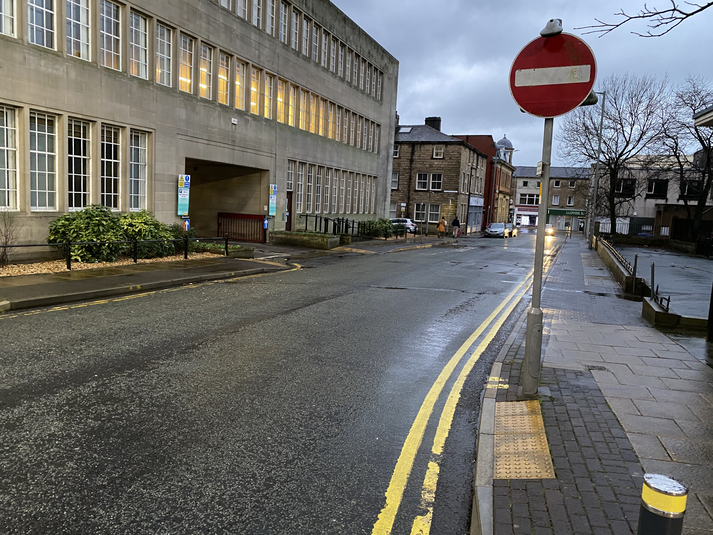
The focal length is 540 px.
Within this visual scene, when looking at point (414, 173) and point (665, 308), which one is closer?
point (665, 308)

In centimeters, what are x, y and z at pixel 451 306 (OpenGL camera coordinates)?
(200, -83, -1145)

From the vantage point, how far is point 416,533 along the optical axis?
346 cm

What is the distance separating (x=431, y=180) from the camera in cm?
5666

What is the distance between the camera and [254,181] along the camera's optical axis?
2623cm

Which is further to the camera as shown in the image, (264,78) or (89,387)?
(264,78)

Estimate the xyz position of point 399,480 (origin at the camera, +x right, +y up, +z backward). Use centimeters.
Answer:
(32, -162, -410)

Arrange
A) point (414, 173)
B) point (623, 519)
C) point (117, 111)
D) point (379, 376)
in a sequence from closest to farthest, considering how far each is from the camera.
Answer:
point (623, 519), point (379, 376), point (117, 111), point (414, 173)

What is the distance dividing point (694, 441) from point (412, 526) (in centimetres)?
270

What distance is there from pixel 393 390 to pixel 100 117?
14756 mm

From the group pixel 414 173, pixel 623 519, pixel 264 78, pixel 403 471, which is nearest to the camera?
pixel 623 519

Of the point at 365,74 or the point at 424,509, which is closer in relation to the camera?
the point at 424,509

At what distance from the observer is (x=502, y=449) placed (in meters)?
4.41

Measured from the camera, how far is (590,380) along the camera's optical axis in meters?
6.16

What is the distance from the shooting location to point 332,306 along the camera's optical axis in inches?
423

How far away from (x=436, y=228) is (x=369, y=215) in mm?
17928

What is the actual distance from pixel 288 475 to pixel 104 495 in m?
1.26

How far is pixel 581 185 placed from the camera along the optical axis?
56.2 meters

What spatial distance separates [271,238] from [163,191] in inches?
273

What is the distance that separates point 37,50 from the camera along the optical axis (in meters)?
14.6

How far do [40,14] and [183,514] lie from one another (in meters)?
16.1

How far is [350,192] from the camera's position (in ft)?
119

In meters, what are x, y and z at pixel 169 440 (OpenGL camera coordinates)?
(-1.58, -1.45, -4.55)
